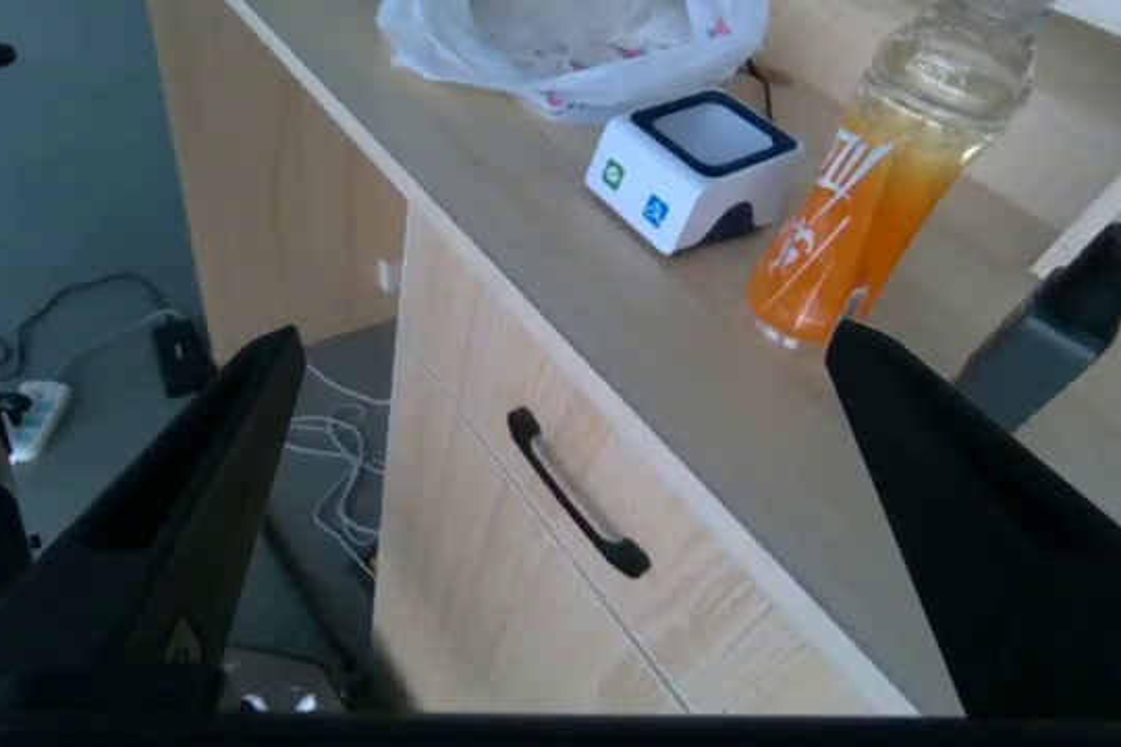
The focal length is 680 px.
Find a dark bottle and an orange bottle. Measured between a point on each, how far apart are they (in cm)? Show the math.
Dark bottle: at (1076, 322), depth: about 29.8 cm
Orange bottle: at (856, 198), depth: about 33.4 cm
Difference across the image: about 10.2 cm
Depth difference = 33.4 - 29.8 = 3.6 cm
Distance = sqrt(difference across the image^2 + depth difference^2) = sqrt(10.2^2 + 3.6^2) = 10.8 cm
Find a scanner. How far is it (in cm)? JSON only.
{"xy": [694, 169], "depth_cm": 42.1}
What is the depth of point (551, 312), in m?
0.391
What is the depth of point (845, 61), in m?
0.696
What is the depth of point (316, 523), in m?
1.383
